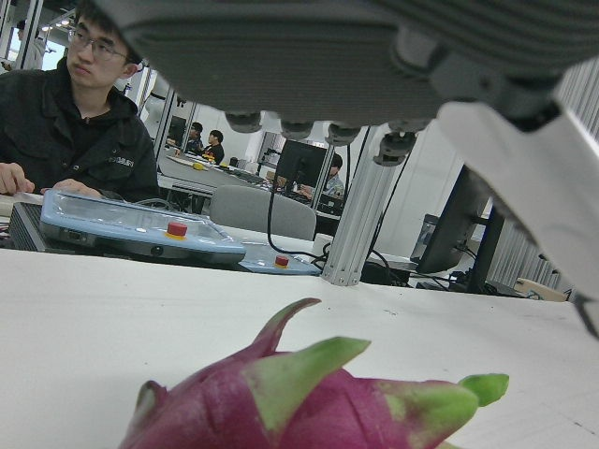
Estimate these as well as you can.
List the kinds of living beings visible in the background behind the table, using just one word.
People
Camera distance of pixel column 445, row 70, in mm? Reply in plain English.
The distance between the lens and pixel column 445, row 70 is 79 mm.
What's the depth of pixel column 544, row 430 in this frame, in mm? Reply in plain English.
From the viewpoint of this photo, pixel column 544, row 430 is 419 mm away.
camera to pixel column 106, row 80 distance pls
Answer in mm. Reply in plain English.
Along the camera's viewing axis, pixel column 106, row 80 is 1220 mm out.
Is it the seated person near column 65, row 122 or pixel column 348, row 261 that's farther from the camera? Reply in plain English.
Between the seated person near column 65, row 122 and pixel column 348, row 261, the more distant from the lens is the seated person near column 65, row 122.
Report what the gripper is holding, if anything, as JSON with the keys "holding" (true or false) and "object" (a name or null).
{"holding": false, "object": null}
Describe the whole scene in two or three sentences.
A pink dragon fruit with green-tipped scales sits on a white table in the foreground, beneath a grey robotic gripper or hand. Behind the table, a man in glasses and a dark jacket sits near a blue-edged tablet-like device with a red button. Farther back is a bright workspace with monitors, metal frames and other people.
